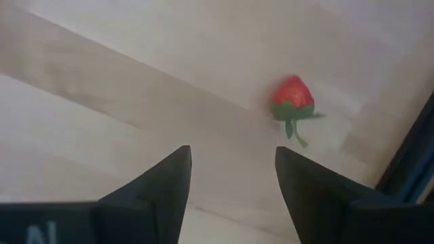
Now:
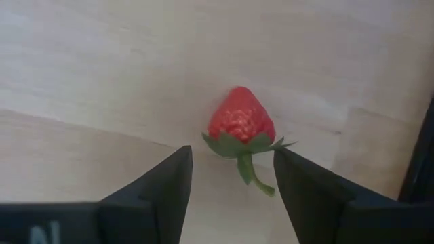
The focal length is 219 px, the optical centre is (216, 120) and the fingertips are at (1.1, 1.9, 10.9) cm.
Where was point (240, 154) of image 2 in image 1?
[289, 117]
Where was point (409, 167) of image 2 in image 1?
[398, 151]
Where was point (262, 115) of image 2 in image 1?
[308, 94]
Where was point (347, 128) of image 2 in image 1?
[359, 116]
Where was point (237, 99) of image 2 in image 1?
[294, 82]
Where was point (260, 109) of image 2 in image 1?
[307, 90]
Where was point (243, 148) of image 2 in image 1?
[293, 113]
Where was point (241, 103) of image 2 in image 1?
[296, 85]
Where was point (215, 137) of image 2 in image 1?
[280, 103]
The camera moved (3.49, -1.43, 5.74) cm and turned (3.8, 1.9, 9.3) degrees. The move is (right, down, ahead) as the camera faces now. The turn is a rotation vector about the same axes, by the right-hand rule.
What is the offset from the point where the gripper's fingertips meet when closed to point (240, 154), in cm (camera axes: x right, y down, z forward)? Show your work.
In image 1: (289, 117)
Lens distortion: small
Corrected for the turn = (289, 117) rotated by (-3.8, -1.9, -9.3) degrees = (281, 120)
Parallax in x = 281 − 240 = 41 px
Pixels from centre = 281 − 216 = 65 px
Depth = (focal length × move right − pixels from centre × move ahead) ÷ parallax = (219 × 3.49 − 65 × 5.74) ÷ 41 = (764.31 − 373.1) ÷ 41 = 391.21 ÷ 41 = 9.5 cm
Right of the camera = (x − centre x) × depth ÷ focal length = (240 − 216) × 9.5 ÷ 219 = 1.0 cm
Down from the camera = (y − centre y) × depth ÷ focal length = (154 − 120) × 9.5 ÷ 219 = 1.5 cm
From the fingertips = (right, down, depth) − fingertips = (1.0, 1.5, 9.5) − (1.1, 1.9, 10.9) = (-0.1, -0.4, -1.4) cm
Is that point where the fingertips would close? yes
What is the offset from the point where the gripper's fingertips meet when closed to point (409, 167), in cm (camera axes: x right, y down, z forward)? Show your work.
In image 1: (398, 151)
Lens distortion: small
Corrected for the turn = (398, 151) rotated by (-3.8, -1.9, -9.3) degrees = (391, 136)
Parallax in y = 136 − 167 = -31 px
Pixels from centre = 136 − 120 = 16 px
Depth = (focal length × move down − pixels from centre × move ahead) ÷ parallax = (219 × (-1.43) − 16 × 5.74) ÷ (-31) = (-313.17 − 91.84) ÷ (-31) = -405.01 ÷ (-31) = 13.1 cm
Right of the camera ≈ 11.8 cm
Down from the camera ≈ 2.9 cm
From the fingertips = (right, down, depth) − fingertips = (11.8, 2.9, 13.1) − (1.1, 1.9, 10.9) = (10.7, 1.0, 2.2) cm
Is that point where the fingertips would close? no
